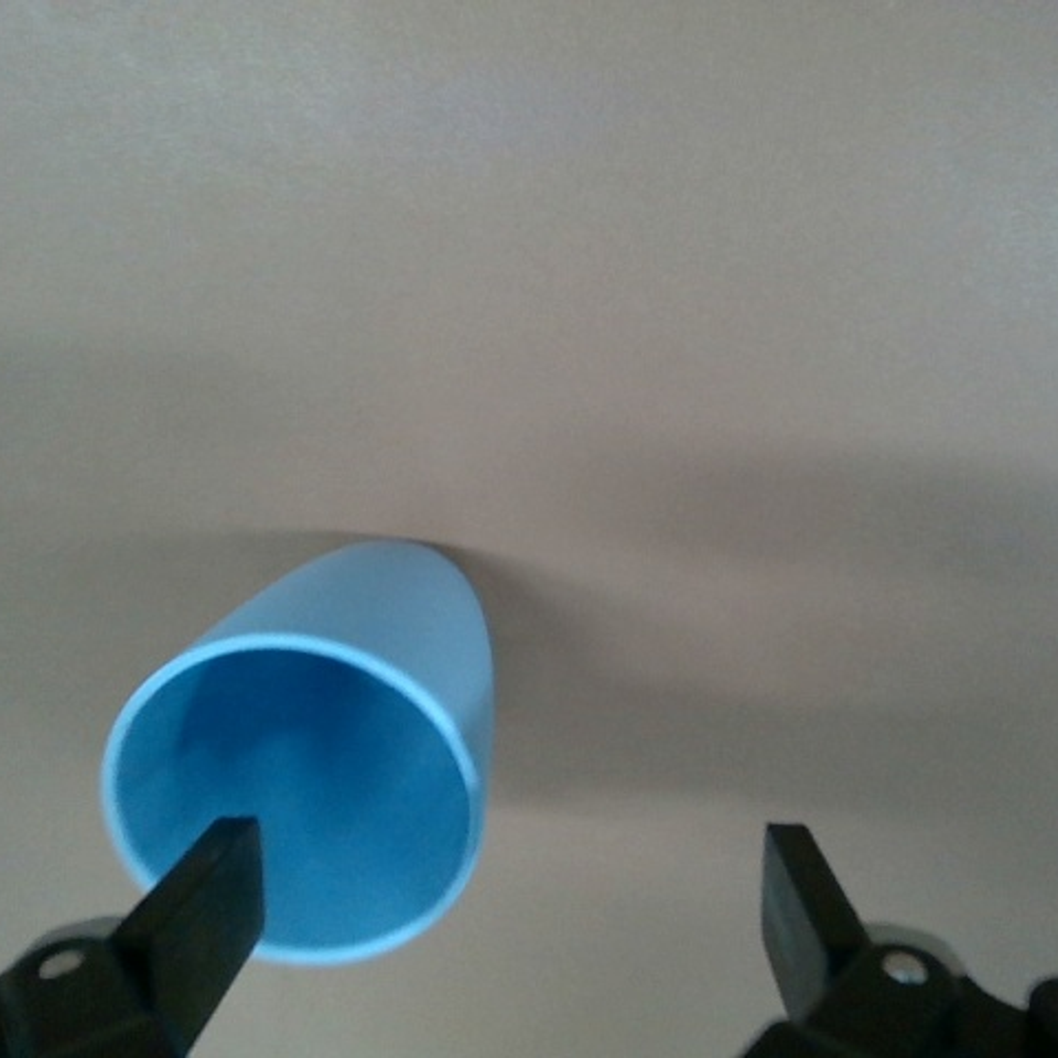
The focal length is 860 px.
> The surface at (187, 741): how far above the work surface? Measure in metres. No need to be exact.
0.07
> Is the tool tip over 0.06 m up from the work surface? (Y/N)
Y
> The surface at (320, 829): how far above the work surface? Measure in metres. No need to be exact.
0.07
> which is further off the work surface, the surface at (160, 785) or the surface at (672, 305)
surface at (160, 785)
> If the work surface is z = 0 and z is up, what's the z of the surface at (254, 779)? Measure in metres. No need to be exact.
0.06
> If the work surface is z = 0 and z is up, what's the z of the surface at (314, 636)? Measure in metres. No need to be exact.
0.10
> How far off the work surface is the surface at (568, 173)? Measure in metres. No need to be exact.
0.00
